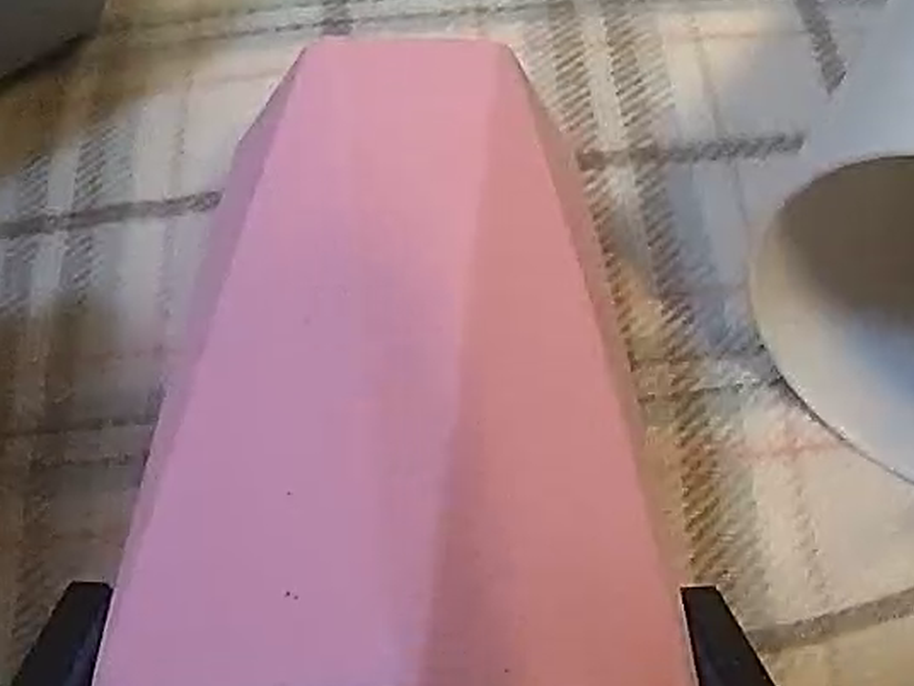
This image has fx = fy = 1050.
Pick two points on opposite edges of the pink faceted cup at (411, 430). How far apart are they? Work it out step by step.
Actual size ≈ 5.1 cm
Endpoints: (156, 430), (642, 430)
Apparent size = 642 − 156 = 486 px
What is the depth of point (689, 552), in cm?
15.3
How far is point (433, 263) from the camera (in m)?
0.114
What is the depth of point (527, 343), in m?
0.110
